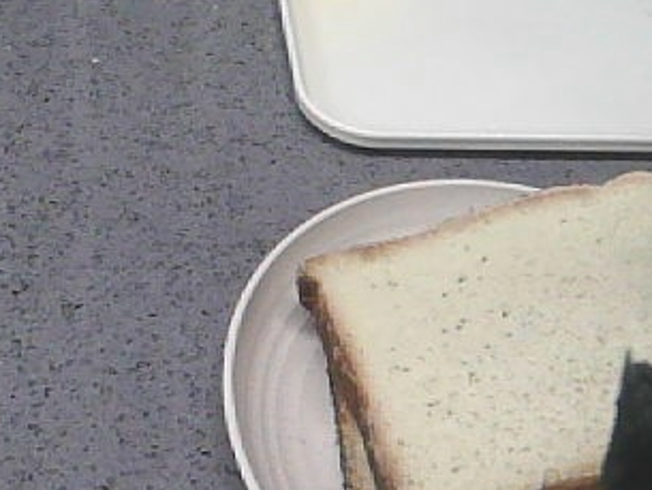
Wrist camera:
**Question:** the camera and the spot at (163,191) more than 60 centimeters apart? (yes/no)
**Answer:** no

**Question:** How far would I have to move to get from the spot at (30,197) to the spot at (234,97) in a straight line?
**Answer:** 10.6 centimeters

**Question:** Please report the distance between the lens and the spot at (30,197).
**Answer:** 40.1 centimeters

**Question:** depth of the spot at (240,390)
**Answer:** 33.0 centimeters

